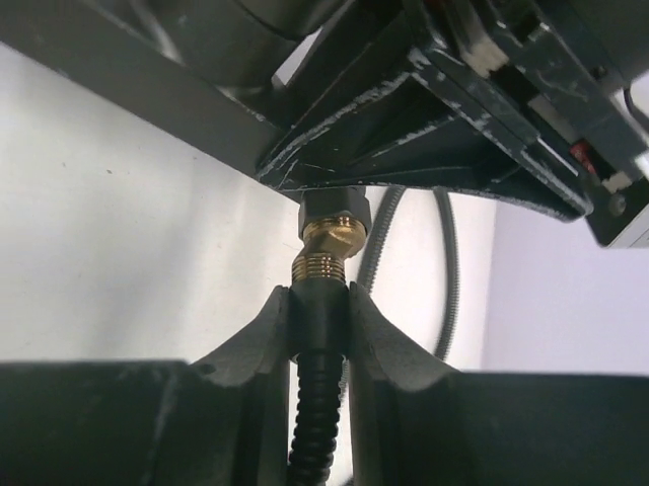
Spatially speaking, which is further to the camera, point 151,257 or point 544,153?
point 151,257

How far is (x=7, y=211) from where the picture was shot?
0.16 metres

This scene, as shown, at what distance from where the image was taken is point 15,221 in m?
0.16

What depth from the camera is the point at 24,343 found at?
0.17m

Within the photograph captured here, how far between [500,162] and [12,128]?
7.43 inches

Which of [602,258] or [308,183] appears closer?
[308,183]

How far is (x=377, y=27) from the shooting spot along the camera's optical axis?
0.425 ft

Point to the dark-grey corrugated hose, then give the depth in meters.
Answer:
(315,421), 0.111 meters

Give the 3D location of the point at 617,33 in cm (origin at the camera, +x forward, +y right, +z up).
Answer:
(9.7, 7.2, 5.3)

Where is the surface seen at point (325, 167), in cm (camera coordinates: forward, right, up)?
(14.4, 0.0, 2.9)

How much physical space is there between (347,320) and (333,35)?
9.8cm

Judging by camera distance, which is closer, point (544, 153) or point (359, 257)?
point (544, 153)

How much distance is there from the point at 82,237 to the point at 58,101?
0.06 meters

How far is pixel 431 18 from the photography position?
0.306ft

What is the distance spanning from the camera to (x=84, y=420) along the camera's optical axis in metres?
0.03

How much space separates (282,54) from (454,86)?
0.06 m

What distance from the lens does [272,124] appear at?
135 millimetres

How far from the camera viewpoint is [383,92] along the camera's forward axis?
0.10 m
